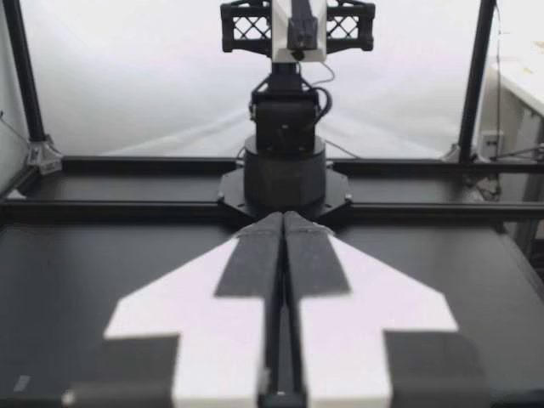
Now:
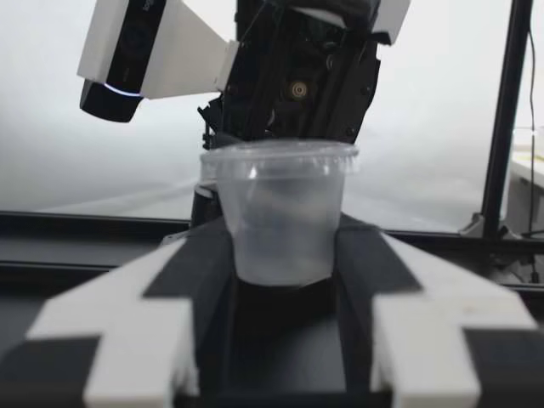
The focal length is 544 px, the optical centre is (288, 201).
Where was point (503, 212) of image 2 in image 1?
[475, 142]
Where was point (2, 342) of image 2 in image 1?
[137, 257]
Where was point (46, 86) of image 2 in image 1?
[111, 51]
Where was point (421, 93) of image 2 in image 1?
[413, 45]
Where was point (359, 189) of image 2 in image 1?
[364, 122]
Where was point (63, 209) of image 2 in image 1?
[132, 147]
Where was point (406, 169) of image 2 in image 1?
[401, 106]
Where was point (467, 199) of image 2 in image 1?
[448, 131]
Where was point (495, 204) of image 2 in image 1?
[468, 136]
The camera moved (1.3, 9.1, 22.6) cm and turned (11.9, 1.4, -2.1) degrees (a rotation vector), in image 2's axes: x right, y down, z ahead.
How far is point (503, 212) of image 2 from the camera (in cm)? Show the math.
Same point in image 1: (475, 142)
Lens distortion: small
With the camera's turn undone = (475, 142) rotated by (-11.9, -1.4, 2.1) degrees = (460, 262)
Shift in y = 262 − 212 = 50 px
Pixels from centre = 262 − 201 = 61 px
Depth = (focal length × move down − pixels from centre × move ahead) ÷ shift = (544 × 9.1 − 61 × 22.6) ÷ 50 = (4950.4 − 1378.6) ÷ 50 = 3571.8 ÷ 50 = 71.4 cm
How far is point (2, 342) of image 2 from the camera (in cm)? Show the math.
Same point in image 1: (137, 257)
Lens distortion: small
With the camera's turn undone = (137, 257) rotated by (-11.9, -1.4, 2.1) degrees = (111, 370)
Shift in x = 111 − 2 = 109 px
Pixels from centre = 111 − 288 = -177 px
Depth = (focal length × move right − pixels from centre × move ahead) ÷ shift = (544 × 1.3 − (-177) × 22.6) ÷ 109 = (707.2 − (-4000.2)) ÷ 109 = 4707.4 ÷ 109 = 43.2 cm
